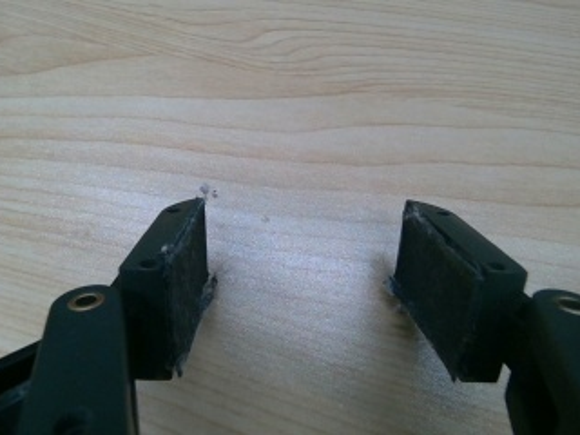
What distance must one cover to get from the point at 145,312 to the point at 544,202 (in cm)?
11.8

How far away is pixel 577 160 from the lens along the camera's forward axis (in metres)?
0.131

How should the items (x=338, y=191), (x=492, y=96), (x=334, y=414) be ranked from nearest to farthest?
1. (x=334, y=414)
2. (x=338, y=191)
3. (x=492, y=96)

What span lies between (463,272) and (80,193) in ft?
0.349

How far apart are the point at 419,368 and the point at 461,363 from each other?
28 mm

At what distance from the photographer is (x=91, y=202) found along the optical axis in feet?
0.378

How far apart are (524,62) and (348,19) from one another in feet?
0.230

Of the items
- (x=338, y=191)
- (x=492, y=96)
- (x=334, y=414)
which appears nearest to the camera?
(x=334, y=414)

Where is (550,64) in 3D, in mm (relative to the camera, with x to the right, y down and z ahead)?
(99, -59, 154)

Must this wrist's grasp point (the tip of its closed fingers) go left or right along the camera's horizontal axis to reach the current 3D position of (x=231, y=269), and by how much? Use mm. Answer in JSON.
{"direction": "left", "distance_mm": 19}

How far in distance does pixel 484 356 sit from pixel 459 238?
0.069ft

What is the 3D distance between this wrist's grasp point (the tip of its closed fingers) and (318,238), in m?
0.005

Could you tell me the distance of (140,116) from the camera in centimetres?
13.3

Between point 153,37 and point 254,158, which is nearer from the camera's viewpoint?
point 254,158

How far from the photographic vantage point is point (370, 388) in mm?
94

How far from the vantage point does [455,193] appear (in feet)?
0.403

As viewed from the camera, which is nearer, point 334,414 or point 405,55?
point 334,414

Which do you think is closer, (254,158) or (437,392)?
(437,392)

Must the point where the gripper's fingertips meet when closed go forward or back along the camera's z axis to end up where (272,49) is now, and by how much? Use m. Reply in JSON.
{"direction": "forward", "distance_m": 0.040}

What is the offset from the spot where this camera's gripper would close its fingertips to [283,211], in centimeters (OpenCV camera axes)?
(-0.5, -0.8, 0.4)

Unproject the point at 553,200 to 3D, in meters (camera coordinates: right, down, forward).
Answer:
(0.080, -0.005, 0.123)

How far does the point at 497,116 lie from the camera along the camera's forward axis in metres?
0.140

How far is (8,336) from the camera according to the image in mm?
95

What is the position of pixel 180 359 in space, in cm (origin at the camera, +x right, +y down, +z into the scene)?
(-2.0, 2.6, 7.2)

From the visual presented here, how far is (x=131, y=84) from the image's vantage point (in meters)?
0.141

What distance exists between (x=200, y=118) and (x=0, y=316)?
82 mm

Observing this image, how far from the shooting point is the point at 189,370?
0.093 meters
